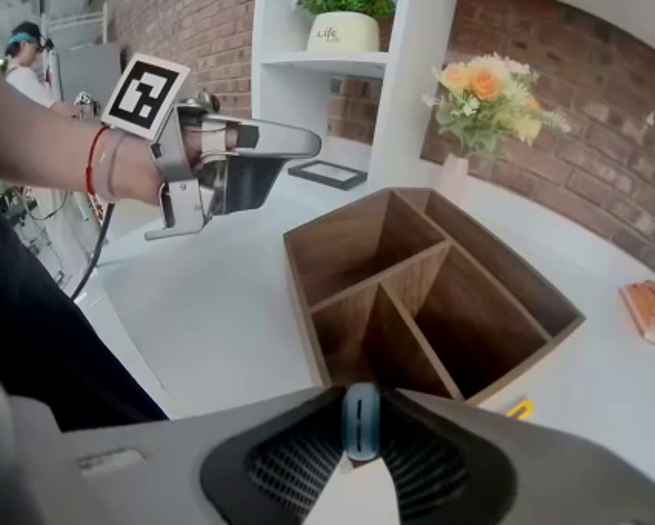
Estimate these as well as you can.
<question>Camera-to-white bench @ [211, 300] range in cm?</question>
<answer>It's roughly 25.8 centimetres from the lens.</answer>
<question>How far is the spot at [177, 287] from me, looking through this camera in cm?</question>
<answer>It's about 27.3 centimetres away.</answer>
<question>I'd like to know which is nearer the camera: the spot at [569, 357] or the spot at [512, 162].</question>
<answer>Looks like the spot at [569, 357].</answer>
